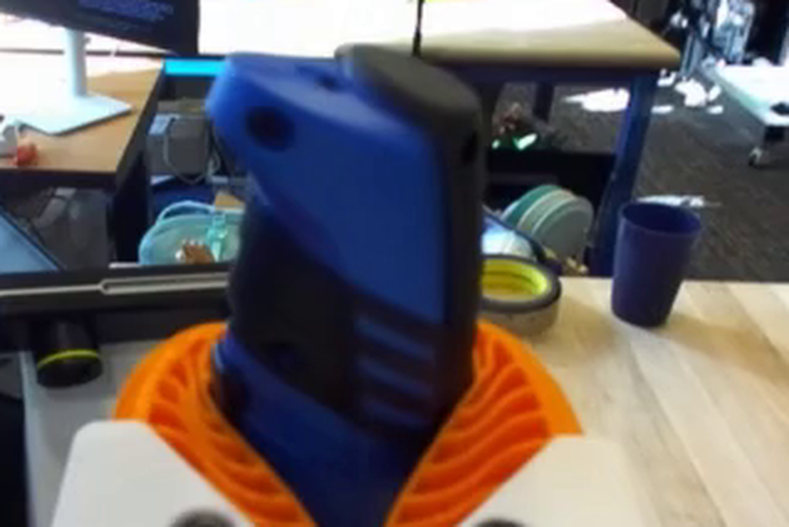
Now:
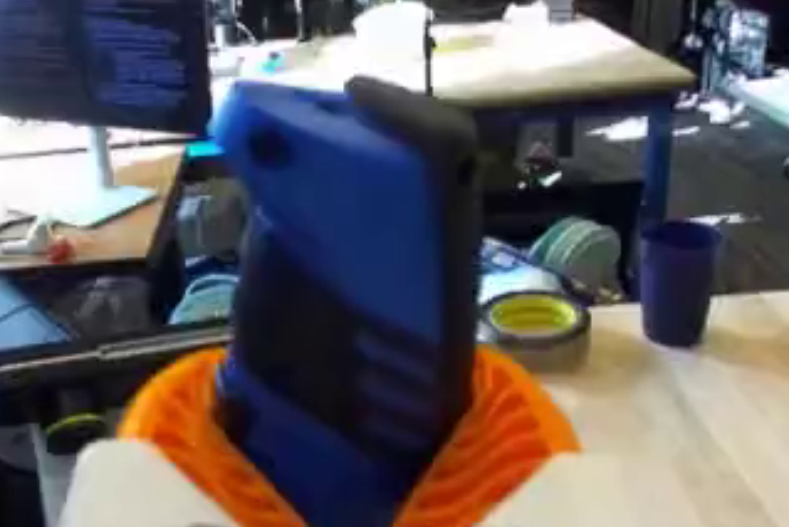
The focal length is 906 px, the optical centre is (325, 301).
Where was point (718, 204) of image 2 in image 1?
[683, 185]
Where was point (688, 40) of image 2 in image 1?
[675, 19]
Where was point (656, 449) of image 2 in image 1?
[611, 425]
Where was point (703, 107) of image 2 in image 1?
[680, 87]
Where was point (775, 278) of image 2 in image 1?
[730, 264]
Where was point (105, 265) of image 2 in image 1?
[71, 175]
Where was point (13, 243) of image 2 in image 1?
out of view
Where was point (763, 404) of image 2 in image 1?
[718, 392]
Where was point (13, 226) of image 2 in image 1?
out of view
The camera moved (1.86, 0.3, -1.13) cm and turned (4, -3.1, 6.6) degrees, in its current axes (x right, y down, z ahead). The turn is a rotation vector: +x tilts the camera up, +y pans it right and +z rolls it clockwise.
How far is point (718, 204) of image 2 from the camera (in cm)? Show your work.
In image 1: (683, 185)
Lens distortion: small
Without the rotation = (683, 185) rotated by (-4, 3.1, -6.6) degrees = (725, 203)
Shift in x = 725 − 718 = 7 px, too small to triangulate
Depth ≈ 359.7 cm
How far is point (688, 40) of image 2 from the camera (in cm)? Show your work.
In image 1: (675, 19)
Lens distortion: small
Without the rotation = (675, 19) rotated by (-4, 3.1, -6.6) degrees = (693, 41)
Shift in x = 693 − 688 = 5 px, too small to triangulate
Depth ≈ 485.6 cm
